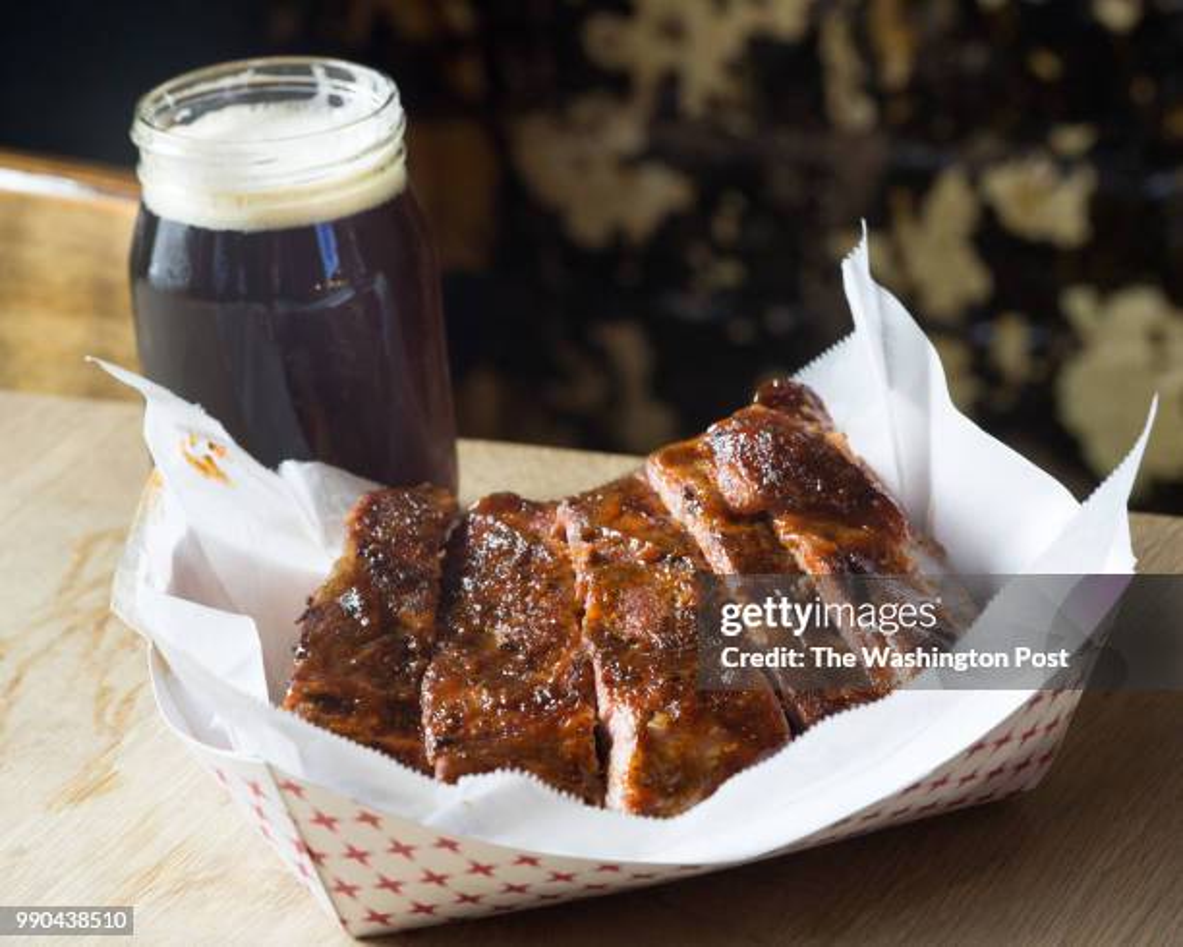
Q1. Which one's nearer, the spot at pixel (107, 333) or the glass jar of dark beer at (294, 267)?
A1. The glass jar of dark beer at (294, 267)

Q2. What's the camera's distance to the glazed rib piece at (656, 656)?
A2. 59 centimetres

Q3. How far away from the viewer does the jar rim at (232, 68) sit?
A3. 74 centimetres

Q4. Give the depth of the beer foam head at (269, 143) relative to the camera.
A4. 69 centimetres

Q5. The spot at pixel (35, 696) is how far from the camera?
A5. 68 centimetres

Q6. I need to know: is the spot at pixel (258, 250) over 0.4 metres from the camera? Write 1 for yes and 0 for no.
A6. 1

